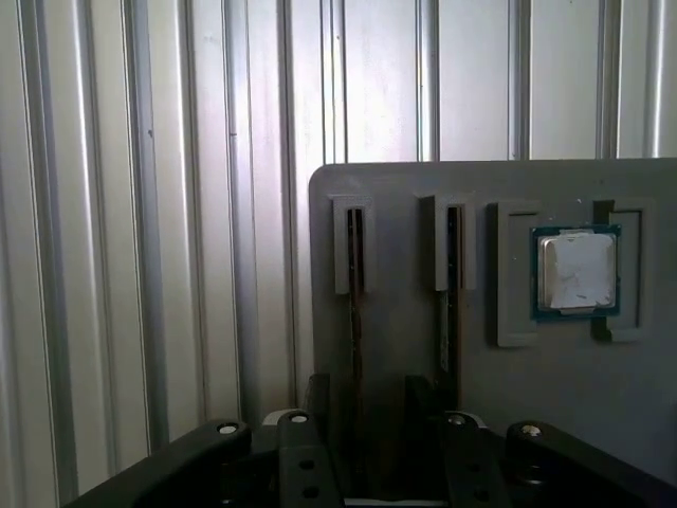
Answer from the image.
Input: How far would I have to move to get from the flat grey plate at pixel (402,189) to the point at (478,128) in a straight line?
Output: 44 mm.
Input: what is distance of the flat grey plate at pixel (402,189) to the camera
Output: 168 mm.
Input: Checking: how far is the point at (348,239) from my camera right now?
Output: 156 mm.
Input: For the log: distance between the point at (322,34) and the point at (258,164)?
Output: 60 mm.
Input: Is distance camera to the point at (482,176) smaller than 80 mm?
Output: No.
